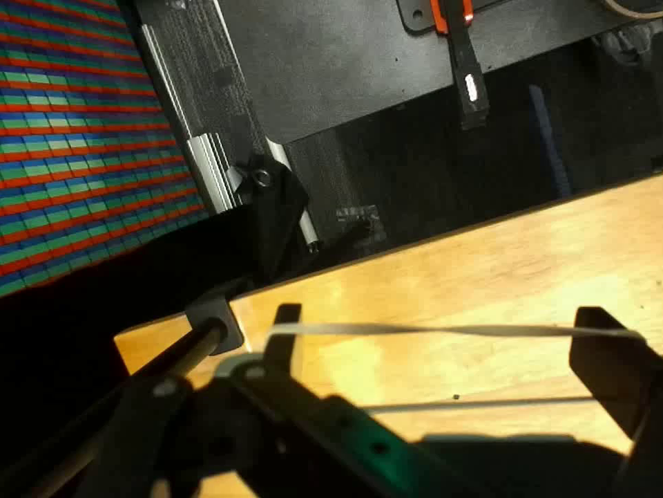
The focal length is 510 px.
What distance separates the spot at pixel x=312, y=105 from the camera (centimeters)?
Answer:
64.4 cm.
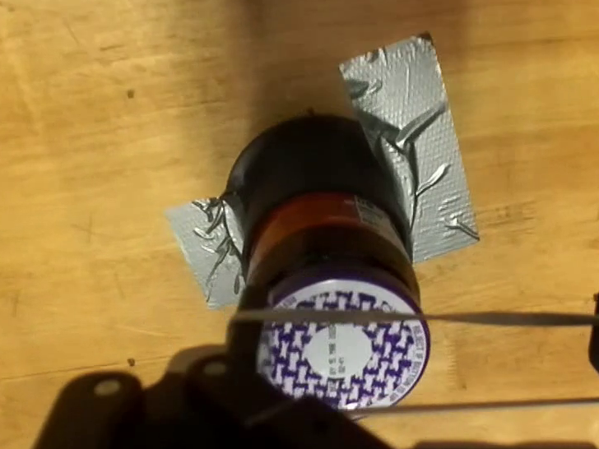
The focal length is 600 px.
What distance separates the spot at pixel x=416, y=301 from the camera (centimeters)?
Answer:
21.7 cm.
